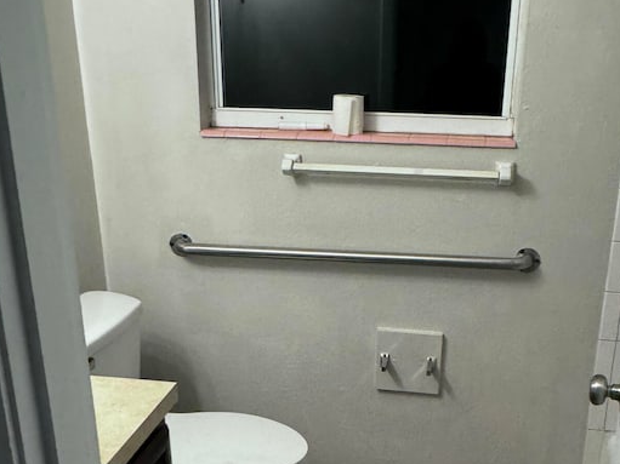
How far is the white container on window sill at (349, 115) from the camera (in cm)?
200.4
